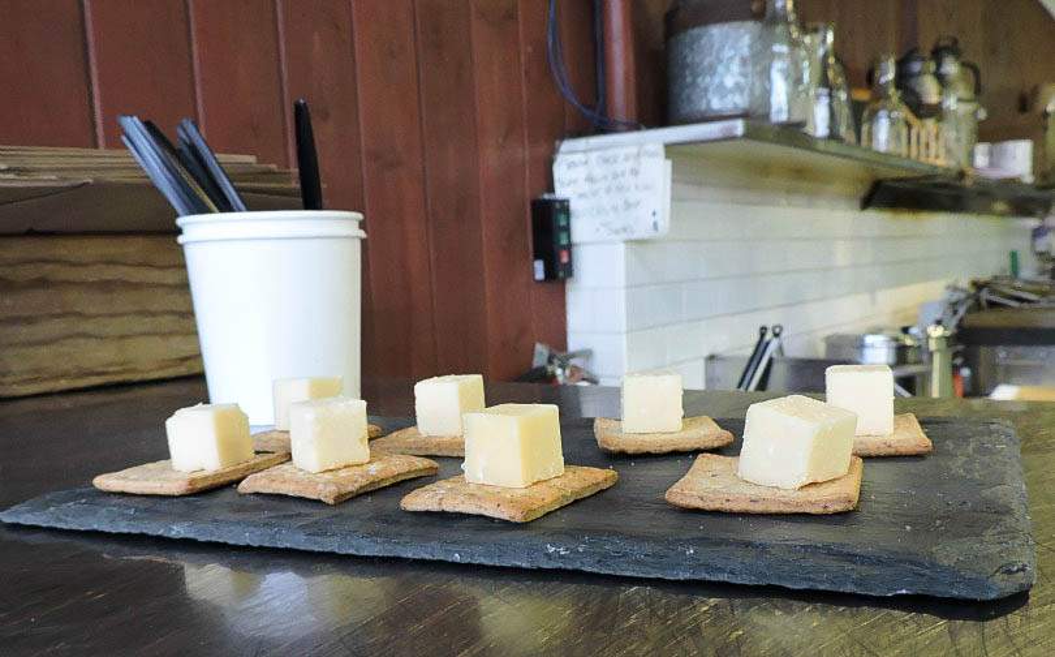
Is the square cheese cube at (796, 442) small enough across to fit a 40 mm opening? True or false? true
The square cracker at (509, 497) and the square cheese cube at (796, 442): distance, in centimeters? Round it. about 8 cm
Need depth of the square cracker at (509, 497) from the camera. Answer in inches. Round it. about 16 in
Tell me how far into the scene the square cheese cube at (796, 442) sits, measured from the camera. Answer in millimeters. about 397 mm
